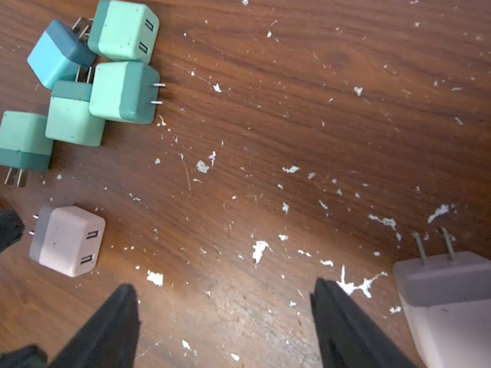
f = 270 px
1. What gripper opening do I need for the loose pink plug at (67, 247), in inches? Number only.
2.1
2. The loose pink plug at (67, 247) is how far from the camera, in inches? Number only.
8.4
